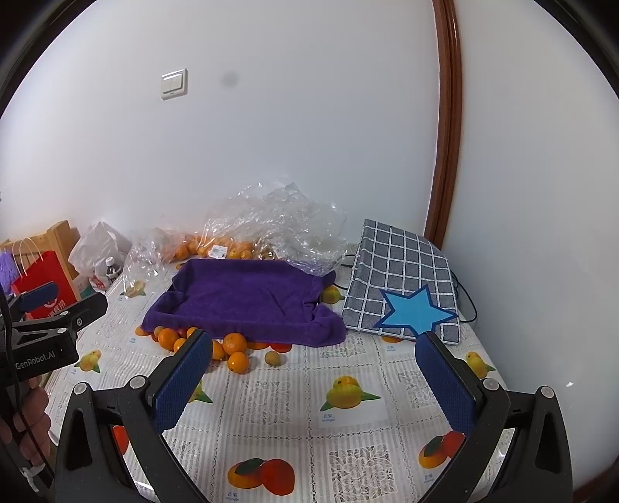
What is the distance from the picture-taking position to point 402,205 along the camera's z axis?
2.289ft

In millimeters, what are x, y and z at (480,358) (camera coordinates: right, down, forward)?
(314, 178, 343)

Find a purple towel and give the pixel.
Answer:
(247, 300)

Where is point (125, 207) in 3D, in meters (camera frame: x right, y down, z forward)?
(-0.668, -0.201, 0.638)

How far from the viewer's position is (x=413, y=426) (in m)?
0.254

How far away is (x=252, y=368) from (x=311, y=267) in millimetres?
263

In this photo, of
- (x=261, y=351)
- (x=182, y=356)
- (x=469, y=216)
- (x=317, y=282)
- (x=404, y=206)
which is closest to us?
(x=182, y=356)

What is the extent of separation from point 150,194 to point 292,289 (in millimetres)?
578

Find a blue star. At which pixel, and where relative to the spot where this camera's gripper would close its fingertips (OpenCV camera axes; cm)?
(416, 311), offset (20.2, 5.8, 30.4)

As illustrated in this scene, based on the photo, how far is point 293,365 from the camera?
0.359 m

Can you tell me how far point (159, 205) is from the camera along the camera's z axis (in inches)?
25.64

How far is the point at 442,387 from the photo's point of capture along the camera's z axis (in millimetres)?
77

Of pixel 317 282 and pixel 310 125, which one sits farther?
pixel 310 125

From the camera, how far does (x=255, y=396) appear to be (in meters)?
0.305

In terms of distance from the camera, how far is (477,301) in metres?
0.514

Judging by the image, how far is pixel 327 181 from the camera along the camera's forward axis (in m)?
0.655

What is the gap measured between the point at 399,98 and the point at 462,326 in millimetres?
617

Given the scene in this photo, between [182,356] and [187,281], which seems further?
[187,281]

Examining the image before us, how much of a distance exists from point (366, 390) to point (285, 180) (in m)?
0.564
